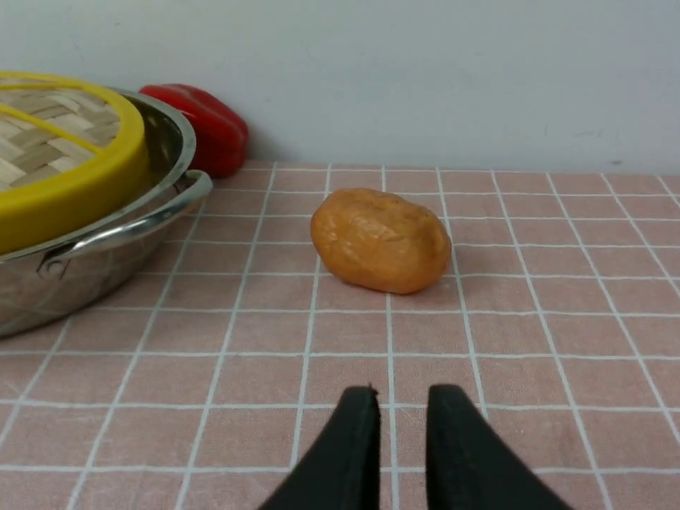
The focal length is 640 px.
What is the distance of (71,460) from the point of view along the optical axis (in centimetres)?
31.1

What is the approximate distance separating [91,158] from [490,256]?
26.1 cm

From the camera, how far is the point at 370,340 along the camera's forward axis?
377mm

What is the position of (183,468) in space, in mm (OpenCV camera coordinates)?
(-73, 100, 306)

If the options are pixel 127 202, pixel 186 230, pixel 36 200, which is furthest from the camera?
pixel 186 230

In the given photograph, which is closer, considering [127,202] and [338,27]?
[127,202]

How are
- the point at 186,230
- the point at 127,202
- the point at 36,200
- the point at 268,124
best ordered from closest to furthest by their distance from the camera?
the point at 36,200, the point at 127,202, the point at 186,230, the point at 268,124

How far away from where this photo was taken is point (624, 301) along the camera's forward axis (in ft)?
1.30

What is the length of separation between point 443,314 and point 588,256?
0.12 meters

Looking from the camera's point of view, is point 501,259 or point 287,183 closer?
point 501,259

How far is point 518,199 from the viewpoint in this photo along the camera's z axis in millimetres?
509

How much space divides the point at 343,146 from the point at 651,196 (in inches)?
10.29

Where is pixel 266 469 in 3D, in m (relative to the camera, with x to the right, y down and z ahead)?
(-0.034, 0.100, 0.303)

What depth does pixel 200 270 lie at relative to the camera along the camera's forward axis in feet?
1.46

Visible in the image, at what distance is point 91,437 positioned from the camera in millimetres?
323

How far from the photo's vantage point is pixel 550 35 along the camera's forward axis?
0.50 m

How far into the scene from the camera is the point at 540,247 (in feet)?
1.48

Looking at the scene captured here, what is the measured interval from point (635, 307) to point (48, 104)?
38.7 centimetres

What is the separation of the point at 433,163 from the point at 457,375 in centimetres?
27.2

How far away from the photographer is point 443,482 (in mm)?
96

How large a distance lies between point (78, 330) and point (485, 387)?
0.784 feet

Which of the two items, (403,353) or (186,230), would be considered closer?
(403,353)

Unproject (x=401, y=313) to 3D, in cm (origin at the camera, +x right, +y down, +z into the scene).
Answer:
(3.8, 3.6, 39.7)
